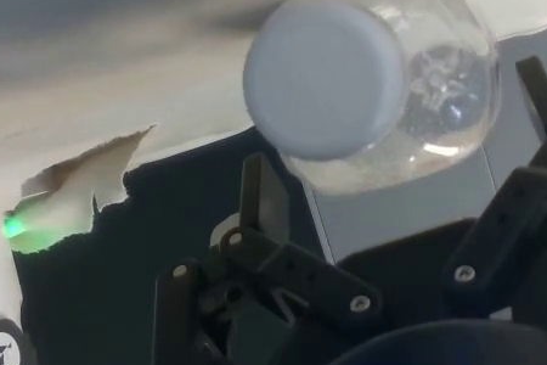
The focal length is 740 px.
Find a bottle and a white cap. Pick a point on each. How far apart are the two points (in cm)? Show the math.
Bottle: at (370, 82), depth ~ 14.3 cm
White cap: at (323, 66), depth ~ 14.4 cm
Difference across the image ~ 1.0 cm
Depth difference = 14.4 - 14.3 = 0.1 cm
Straight-line distance = sqrt(difference across the image**2 + depth difference**2) = sqrt(1.0**2 + 0.1**2) = 1.0 cm
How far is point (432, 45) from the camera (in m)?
0.18
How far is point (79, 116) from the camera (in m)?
0.33
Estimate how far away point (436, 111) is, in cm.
18.7
